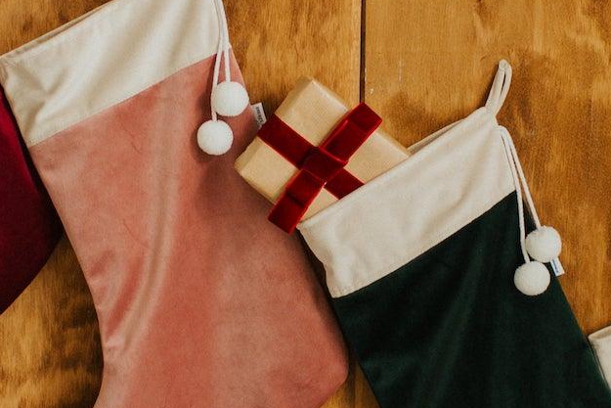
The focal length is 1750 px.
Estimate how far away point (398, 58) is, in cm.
126.7
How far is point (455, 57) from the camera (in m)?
1.271
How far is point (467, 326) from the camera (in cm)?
121.8
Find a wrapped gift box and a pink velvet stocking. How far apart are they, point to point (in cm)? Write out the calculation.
Wrapped gift box: at (315, 153), depth ≈ 119.2 cm
Pink velvet stocking: at (167, 263), depth ≈ 120.6 cm
Gap in the image plane ≈ 12.7 cm
Depth gap = 120.6 − 119.2 = 1.4 cm
Distance = √(gap in the image plane² + depth gap²) = √(12.7² + 1.4²) = 12.8 cm
